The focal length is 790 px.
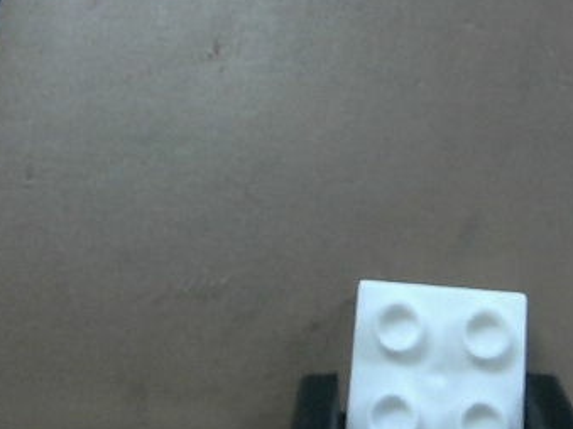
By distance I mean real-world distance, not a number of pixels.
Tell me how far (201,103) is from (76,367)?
0.06m

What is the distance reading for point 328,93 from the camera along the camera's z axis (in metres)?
0.18

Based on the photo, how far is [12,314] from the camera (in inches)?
6.87

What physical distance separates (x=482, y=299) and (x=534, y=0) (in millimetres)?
77

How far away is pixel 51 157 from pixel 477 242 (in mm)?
96

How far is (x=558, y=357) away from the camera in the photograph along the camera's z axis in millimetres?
162

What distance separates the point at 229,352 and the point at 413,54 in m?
0.08

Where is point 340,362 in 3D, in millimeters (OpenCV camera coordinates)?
(11, 31, 166)

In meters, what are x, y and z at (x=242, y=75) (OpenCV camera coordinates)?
(-0.010, -0.032, 0.180)

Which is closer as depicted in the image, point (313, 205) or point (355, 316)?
point (355, 316)

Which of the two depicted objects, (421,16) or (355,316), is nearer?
(355,316)

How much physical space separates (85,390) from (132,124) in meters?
0.06

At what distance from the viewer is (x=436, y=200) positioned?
171mm

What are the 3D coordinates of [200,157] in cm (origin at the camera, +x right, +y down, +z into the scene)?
(-1.9, -1.3, 17.8)

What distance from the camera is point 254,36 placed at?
18.2 centimetres

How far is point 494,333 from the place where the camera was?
0.477ft

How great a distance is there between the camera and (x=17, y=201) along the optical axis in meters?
0.18

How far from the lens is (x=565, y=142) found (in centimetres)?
17.1

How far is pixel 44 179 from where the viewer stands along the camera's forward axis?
7.07 inches

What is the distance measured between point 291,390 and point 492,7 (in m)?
0.10
